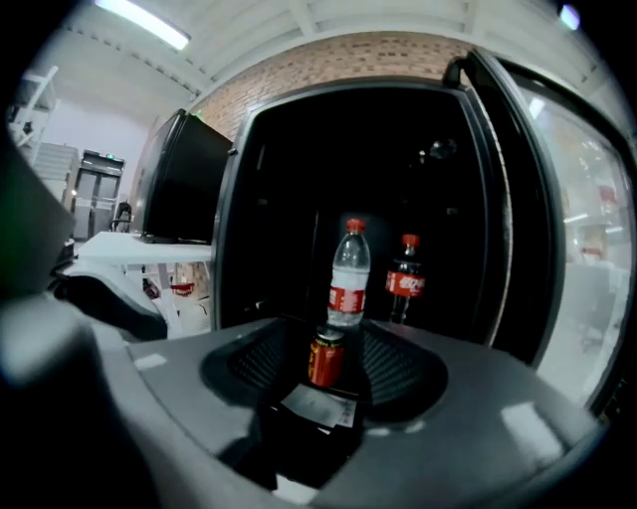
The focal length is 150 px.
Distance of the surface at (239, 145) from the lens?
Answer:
19.8 cm
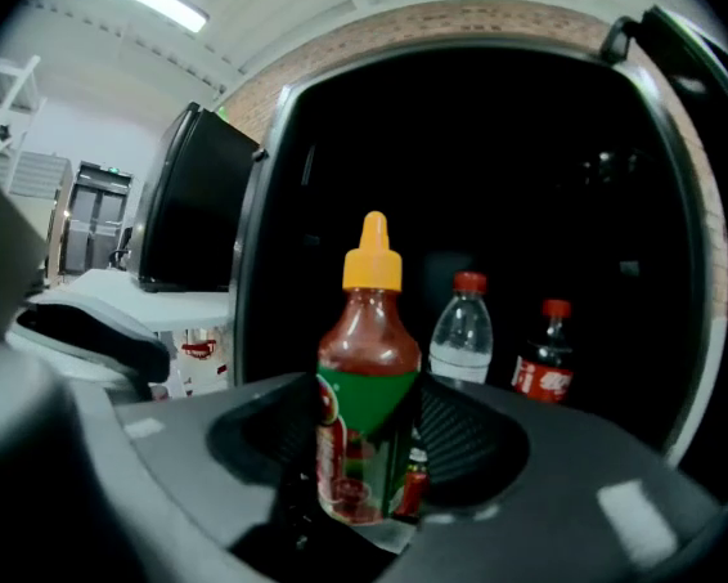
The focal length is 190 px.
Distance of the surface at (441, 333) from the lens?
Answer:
18.4 cm
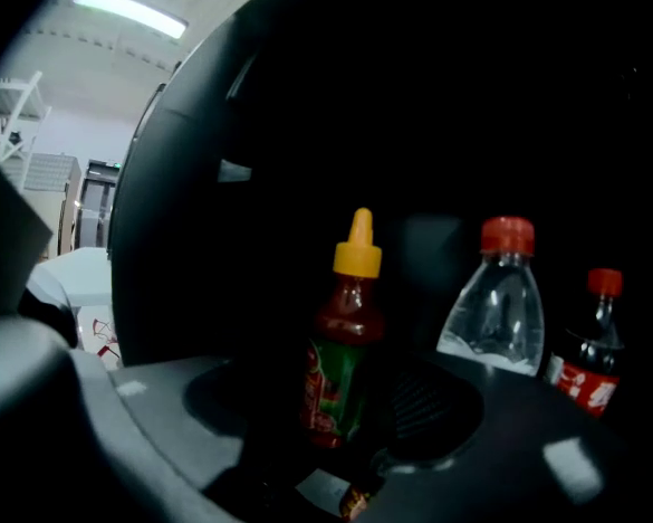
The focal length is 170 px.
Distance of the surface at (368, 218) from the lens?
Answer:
11.9 cm
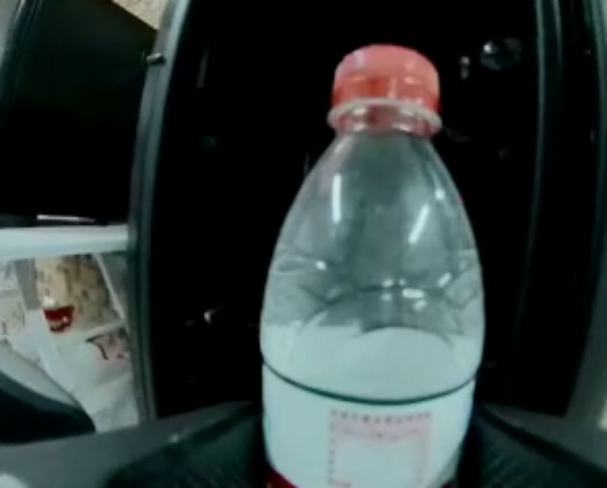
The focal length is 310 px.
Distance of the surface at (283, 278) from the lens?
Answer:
7.5 cm
